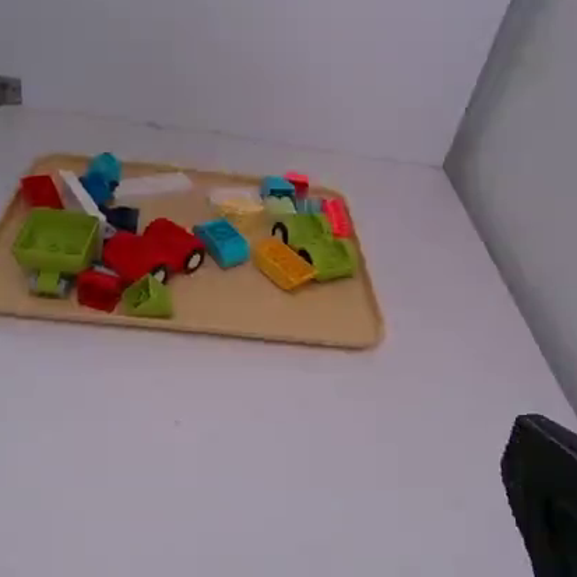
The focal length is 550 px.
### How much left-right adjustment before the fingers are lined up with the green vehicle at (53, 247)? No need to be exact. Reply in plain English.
For the fingers to line up with the green vehicle at (53, 247), the hand should shift 18 cm left.

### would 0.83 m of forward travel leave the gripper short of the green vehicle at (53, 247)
no

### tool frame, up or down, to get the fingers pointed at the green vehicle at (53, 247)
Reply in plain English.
In the gripper frame, the vertical direction toward the green vehicle at (53, 247) is down.

